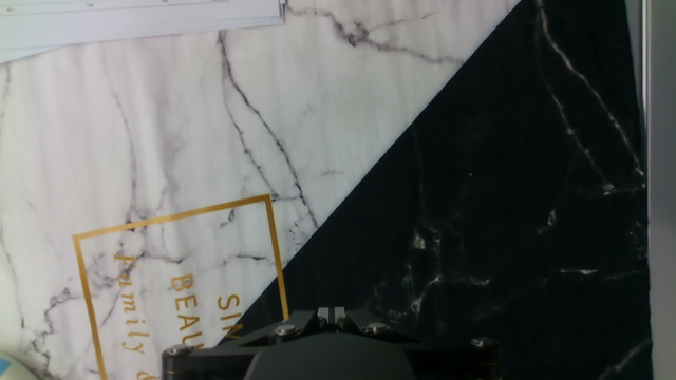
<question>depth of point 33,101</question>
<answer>Roughly 40.3 cm</answer>
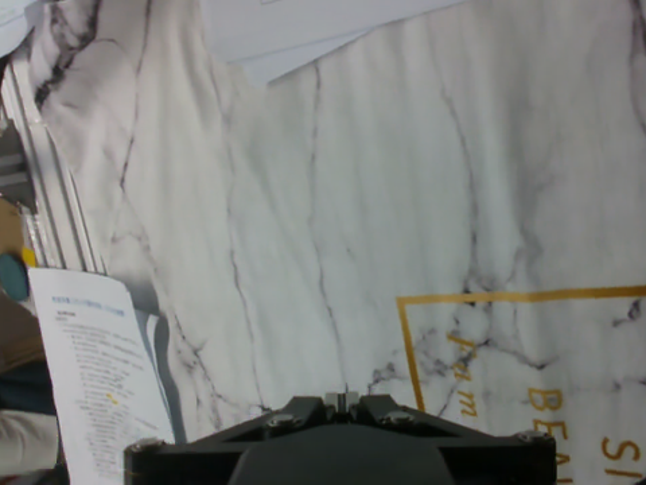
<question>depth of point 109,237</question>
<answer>Roughly 57.0 cm</answer>
